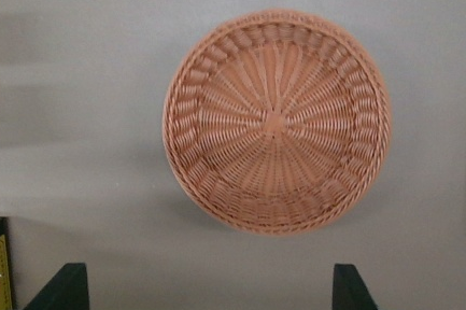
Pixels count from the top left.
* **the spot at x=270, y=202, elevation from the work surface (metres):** 0.022
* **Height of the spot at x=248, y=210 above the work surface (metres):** 0.035
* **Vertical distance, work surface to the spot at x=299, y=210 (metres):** 0.033
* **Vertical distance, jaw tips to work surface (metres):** 0.437
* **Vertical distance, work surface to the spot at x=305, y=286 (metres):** 0.000
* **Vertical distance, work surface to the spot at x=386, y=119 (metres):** 0.056
